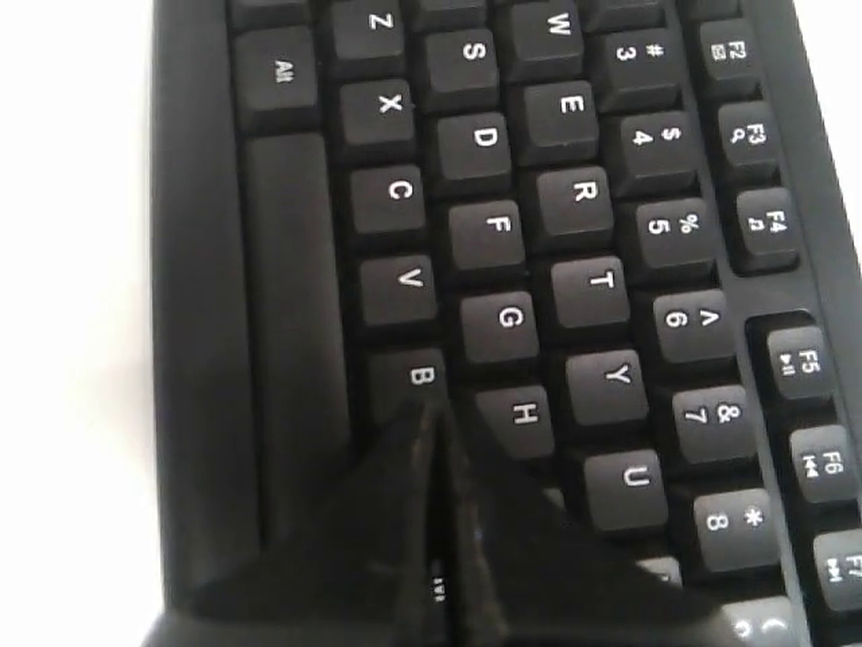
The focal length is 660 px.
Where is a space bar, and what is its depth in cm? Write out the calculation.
Pixel: (298, 344)
Endpoints: (253, 340), (341, 334)
Size in pixels = sqrt((341 - 253)**2 + (340 - 334)**2) = 88 px
Actual size ~ 1.7 cm
Depth = focal length * actual size / size in pixels = 660 * 1.7 / 88 = 12.8 cm
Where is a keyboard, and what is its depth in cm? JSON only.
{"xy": [555, 214], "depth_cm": 13.4}
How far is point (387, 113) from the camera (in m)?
0.14
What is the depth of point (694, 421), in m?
0.13
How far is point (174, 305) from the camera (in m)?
0.13
